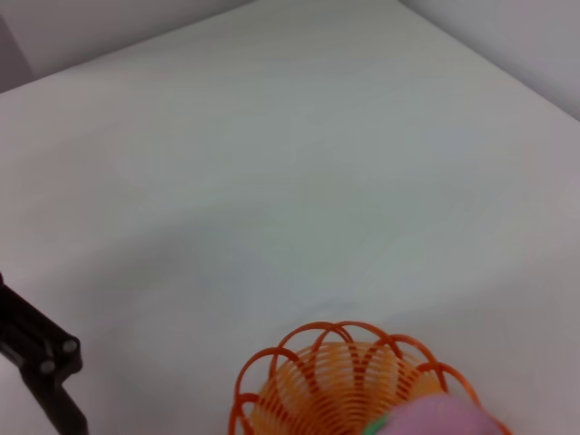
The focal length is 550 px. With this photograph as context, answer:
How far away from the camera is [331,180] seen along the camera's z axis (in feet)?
1.42

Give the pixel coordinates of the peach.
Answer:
[439,420]

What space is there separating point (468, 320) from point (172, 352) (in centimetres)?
18.3

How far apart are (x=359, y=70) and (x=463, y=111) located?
11.7 cm

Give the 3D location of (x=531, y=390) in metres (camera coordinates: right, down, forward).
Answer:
(0.126, 0.092, 0.296)

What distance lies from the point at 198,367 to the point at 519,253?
0.708 feet

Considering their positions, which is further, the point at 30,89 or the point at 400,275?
the point at 30,89

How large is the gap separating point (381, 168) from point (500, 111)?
0.12 metres

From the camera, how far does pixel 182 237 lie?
0.41 metres

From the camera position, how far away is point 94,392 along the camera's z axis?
336mm

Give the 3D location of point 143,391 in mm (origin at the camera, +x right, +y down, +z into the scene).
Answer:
(-91, 103, 331)

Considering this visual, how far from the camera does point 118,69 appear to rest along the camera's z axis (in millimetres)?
608

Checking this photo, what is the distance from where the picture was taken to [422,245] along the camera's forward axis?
37.4 centimetres

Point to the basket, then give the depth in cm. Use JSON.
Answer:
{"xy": [335, 372], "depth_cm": 29.9}

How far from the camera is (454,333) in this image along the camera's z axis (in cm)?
32.6

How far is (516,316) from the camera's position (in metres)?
0.33

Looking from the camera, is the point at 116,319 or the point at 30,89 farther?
the point at 30,89

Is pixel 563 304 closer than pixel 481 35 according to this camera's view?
Yes

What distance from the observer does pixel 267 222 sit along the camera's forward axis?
1.350ft
